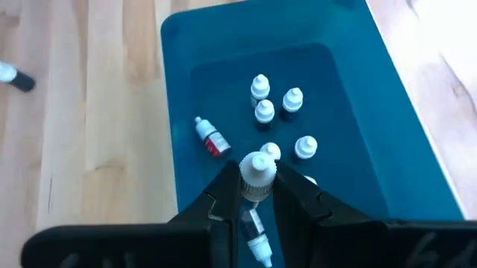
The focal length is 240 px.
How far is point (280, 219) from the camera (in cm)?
8.6
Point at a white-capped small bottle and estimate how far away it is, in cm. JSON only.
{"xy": [218, 146], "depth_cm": 22.5}
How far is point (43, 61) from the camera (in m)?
0.292
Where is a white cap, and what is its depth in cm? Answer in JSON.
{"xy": [305, 144], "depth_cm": 20.0}
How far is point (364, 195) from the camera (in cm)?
22.3
